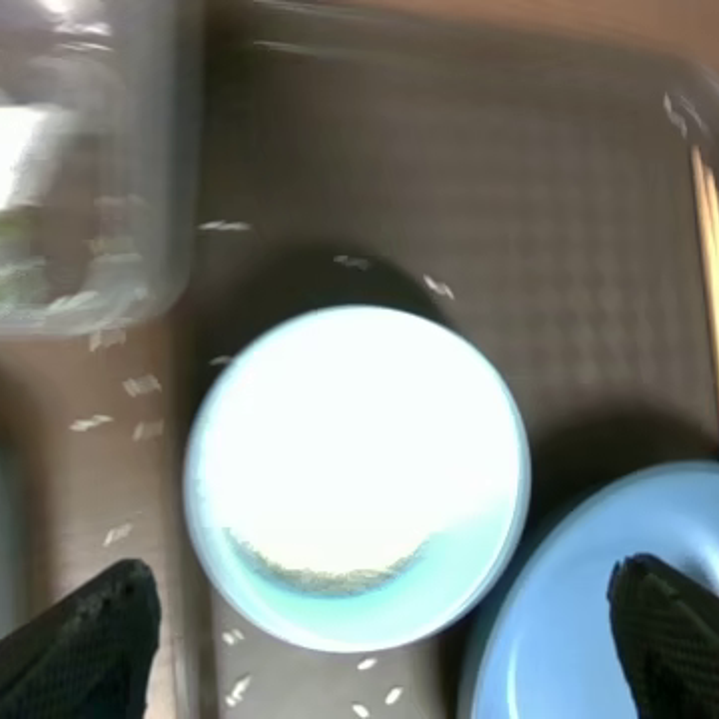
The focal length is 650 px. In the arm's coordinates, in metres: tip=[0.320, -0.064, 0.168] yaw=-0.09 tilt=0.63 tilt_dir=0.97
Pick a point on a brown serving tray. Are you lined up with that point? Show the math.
Brown serving tray: pixel (446, 162)
Going straight down, the gripper lands at: (244, 484)
Error right in the image ≈ 0.088 m
Error up in the image ≈ 0.140 m
Image right, in the arm's axes = (cos(yaw), sin(yaw)) = (cos(-0.09), sin(-0.09)) = (0.996, -0.090)
Image up, in the arm's axes = (-sin(yaw), cos(yaw)) = (0.090, 0.996)
Move = error right · image right + error up · image up = 0.088 · (0.996, -0.090) + 0.140 · (0.090, 0.996) = (0.100, 0.132) m
Target = tip + move = (0.320, -0.064) + (0.100, 0.132) = (0.420, 0.068) m
Distance to move = √(0.100² + 0.132²) = 0.166 m
Lined up (within 0.02 m)? 0.166 ≥ 0.02, so no
